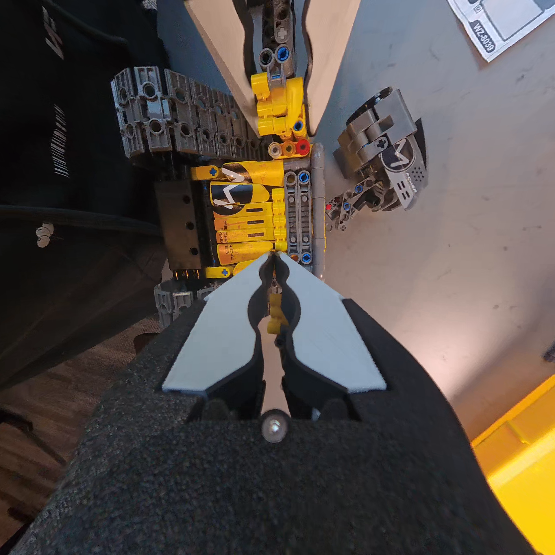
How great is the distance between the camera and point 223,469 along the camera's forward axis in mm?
45

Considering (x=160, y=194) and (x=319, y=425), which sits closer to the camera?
(x=319, y=425)

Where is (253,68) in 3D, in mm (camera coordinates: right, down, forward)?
(-12, -109, 121)

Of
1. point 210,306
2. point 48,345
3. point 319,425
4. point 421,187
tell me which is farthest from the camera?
point 48,345

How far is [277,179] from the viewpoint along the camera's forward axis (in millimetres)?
142

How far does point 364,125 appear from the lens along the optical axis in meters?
0.13

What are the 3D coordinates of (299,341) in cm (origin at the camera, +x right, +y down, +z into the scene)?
(0.7, 2.1, 7.7)

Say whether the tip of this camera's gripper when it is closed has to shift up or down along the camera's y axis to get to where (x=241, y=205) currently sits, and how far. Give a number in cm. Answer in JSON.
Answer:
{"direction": "up", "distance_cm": 3.1}

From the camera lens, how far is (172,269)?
156 millimetres

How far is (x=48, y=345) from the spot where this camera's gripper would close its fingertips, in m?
0.23

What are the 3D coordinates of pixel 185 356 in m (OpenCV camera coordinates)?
(-0.028, 0.024, 0.072)

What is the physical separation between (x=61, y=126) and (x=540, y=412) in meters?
0.44

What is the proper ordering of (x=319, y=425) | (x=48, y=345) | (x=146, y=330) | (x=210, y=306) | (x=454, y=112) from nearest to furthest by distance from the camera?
(x=319, y=425) → (x=210, y=306) → (x=454, y=112) → (x=48, y=345) → (x=146, y=330)

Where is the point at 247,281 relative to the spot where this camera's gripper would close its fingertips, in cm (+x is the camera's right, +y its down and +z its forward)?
(-1.4, 1.6, -4.7)

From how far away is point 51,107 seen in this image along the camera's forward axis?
0.529 feet

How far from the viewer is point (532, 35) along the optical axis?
0.551 feet

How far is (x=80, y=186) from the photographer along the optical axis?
7.11 inches

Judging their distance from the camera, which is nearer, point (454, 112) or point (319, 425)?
point (319, 425)

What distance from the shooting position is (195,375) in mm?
66

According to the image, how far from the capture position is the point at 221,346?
7.5 cm

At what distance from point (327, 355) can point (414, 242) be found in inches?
7.62

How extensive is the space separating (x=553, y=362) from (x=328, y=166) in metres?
0.28

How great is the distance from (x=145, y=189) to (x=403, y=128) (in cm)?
22.2

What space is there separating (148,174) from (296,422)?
0.836ft

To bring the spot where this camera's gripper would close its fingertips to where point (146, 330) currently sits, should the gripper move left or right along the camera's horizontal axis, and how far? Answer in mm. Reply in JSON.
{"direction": "left", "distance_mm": 721}

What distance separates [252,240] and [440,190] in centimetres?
17.5
